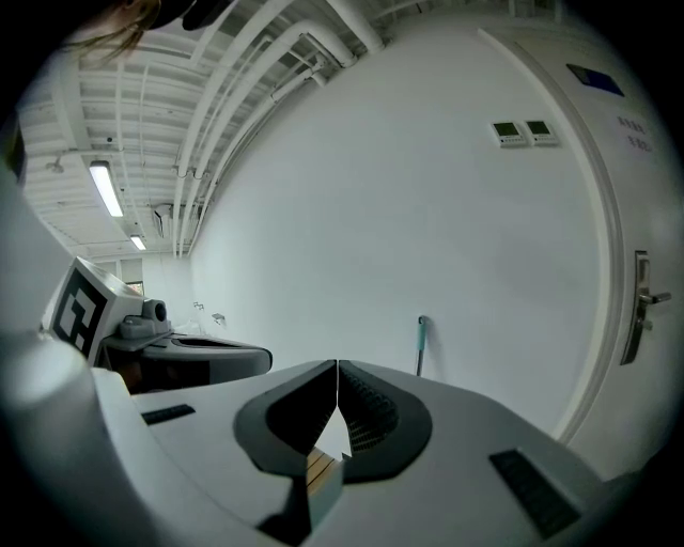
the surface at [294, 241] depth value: 30.5 inches
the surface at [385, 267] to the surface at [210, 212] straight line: 98.1 inches
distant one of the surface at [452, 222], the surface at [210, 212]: the surface at [210, 212]
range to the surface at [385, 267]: 20.7 inches
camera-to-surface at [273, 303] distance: 36.5 inches
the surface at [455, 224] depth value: 15.5 inches
